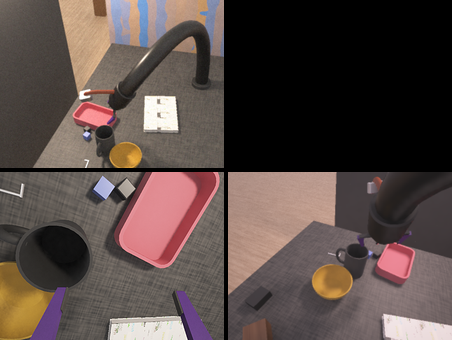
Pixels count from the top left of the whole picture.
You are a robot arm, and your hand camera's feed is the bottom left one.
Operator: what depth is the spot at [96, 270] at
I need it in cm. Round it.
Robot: about 27 centimeters
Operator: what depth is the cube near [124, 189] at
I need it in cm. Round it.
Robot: about 22 centimeters
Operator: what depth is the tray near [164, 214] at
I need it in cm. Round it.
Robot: about 27 centimeters
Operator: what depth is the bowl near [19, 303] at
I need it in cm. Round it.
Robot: about 25 centimeters
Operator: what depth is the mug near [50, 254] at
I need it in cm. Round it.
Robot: about 24 centimeters
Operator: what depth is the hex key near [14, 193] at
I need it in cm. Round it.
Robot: about 21 centimeters
